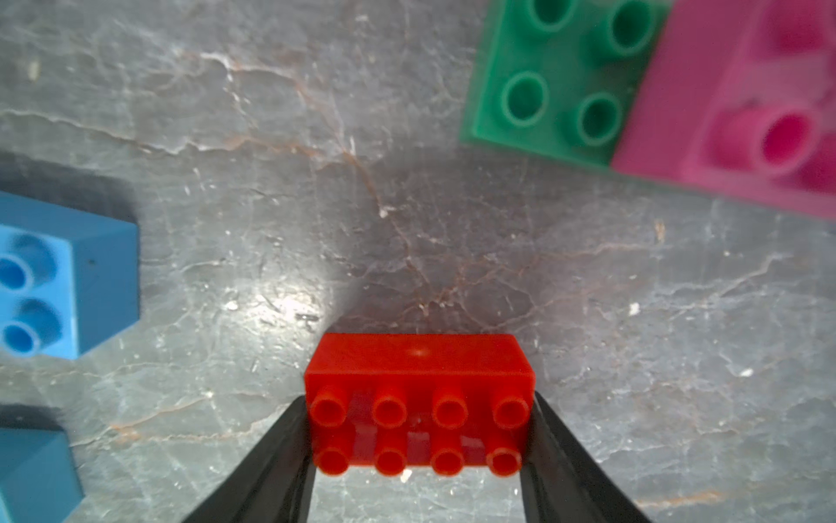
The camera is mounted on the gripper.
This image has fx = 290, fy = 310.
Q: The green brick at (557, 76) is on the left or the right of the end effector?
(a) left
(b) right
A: b
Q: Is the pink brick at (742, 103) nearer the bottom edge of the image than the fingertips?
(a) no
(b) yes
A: a
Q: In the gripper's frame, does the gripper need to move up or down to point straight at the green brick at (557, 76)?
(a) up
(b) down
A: a
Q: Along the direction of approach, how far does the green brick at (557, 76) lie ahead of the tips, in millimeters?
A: 9 mm.
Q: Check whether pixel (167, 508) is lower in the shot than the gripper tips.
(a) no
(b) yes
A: b
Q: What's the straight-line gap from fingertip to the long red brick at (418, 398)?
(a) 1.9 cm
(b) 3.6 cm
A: a
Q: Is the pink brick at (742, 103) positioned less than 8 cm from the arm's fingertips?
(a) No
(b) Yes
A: a
